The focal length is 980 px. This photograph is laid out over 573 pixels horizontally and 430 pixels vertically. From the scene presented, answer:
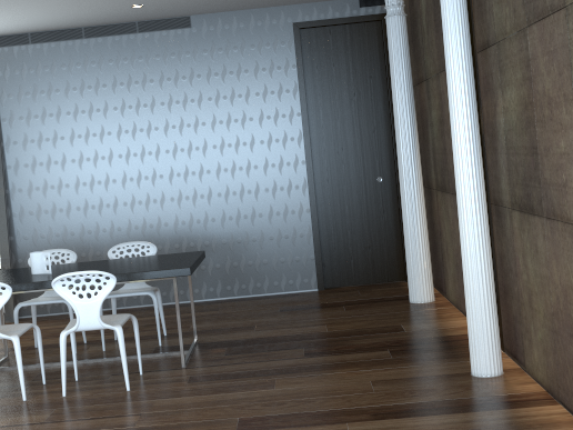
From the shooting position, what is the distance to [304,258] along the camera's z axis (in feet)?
34.0

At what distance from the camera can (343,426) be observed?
5.28m

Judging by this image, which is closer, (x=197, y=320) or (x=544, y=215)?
(x=544, y=215)

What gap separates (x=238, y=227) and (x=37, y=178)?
219cm

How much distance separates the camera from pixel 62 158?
406 inches

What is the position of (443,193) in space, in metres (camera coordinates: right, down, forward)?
(1.37, -0.19, 8.63)

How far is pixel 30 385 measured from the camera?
7.02 meters

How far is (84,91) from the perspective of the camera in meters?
10.3

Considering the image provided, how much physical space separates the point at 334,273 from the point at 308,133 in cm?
151

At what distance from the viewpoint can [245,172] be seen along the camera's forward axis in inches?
406

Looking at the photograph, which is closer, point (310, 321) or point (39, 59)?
point (310, 321)

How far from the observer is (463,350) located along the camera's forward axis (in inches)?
270

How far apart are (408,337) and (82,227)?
4.27 meters

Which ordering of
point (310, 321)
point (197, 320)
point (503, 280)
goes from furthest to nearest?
point (197, 320) > point (310, 321) > point (503, 280)

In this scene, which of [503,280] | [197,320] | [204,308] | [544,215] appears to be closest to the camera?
[544,215]

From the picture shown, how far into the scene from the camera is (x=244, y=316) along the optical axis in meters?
9.18

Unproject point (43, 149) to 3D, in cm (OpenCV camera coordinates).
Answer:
(-256, -69, 1030)

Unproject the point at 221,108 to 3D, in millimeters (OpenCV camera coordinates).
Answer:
(-681, -1117, 10269)

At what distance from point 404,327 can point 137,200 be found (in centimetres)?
365

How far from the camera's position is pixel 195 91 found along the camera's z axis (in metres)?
10.3

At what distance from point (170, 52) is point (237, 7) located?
865 millimetres

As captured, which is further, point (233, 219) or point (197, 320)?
point (233, 219)

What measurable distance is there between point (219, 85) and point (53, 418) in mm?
5034
